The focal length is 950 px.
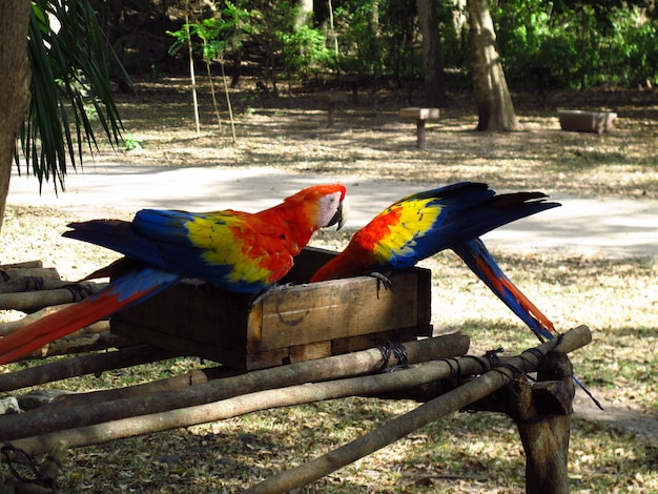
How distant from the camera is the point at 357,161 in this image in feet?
42.0

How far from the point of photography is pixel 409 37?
22031mm

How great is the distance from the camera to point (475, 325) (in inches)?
226

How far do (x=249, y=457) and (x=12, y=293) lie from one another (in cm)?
123

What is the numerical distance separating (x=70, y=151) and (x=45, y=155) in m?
0.17

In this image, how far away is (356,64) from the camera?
22500 millimetres

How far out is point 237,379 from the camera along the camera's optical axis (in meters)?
2.34

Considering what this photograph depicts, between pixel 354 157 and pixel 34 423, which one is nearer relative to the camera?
pixel 34 423

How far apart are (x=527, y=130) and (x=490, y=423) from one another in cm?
1192

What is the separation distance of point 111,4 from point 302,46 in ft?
19.1

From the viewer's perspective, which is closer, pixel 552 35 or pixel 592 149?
pixel 592 149

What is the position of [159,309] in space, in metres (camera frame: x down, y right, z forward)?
(0.17, -0.47, 2.62)

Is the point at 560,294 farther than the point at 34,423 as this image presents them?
Yes

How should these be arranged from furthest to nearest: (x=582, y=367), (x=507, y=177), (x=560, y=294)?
1. (x=507, y=177)
2. (x=560, y=294)
3. (x=582, y=367)

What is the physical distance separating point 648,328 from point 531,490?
3.17 metres

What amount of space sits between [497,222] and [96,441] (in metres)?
1.35

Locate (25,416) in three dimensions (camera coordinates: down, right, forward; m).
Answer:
(0.36, -0.65, 2.03)

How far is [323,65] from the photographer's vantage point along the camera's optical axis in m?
22.1

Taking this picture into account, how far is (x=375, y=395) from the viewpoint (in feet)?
8.71

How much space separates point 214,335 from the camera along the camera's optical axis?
2475 millimetres

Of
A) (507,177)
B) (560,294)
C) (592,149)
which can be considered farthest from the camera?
(592,149)

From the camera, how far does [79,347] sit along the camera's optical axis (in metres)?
3.19

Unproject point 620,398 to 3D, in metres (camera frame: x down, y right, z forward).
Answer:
(0.75, 1.43, 4.65)
